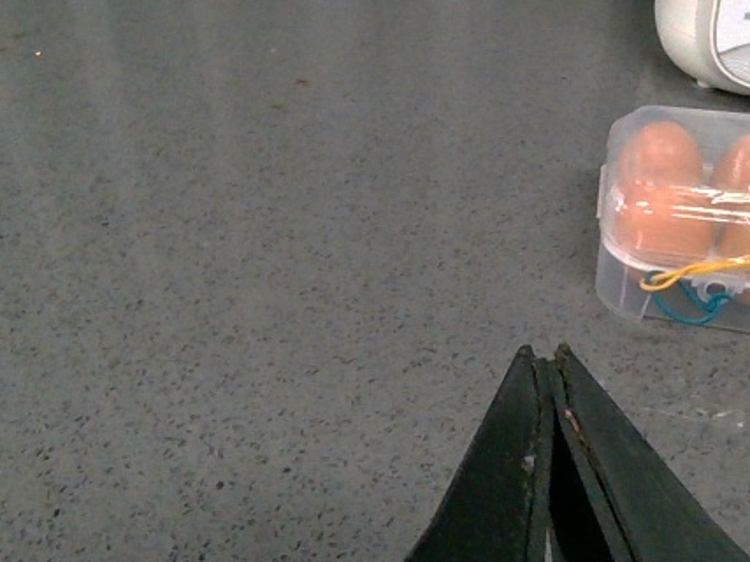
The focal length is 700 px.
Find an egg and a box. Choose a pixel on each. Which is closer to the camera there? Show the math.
Egg: pixel (659, 153), depth ≈ 32.8 cm
Box: pixel (722, 222), depth ≈ 29.2 cm
Depths: 29.2 < 32.8
Closer: box
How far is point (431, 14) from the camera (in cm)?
66.1
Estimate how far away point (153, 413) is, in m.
0.261
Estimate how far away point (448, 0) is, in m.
0.700
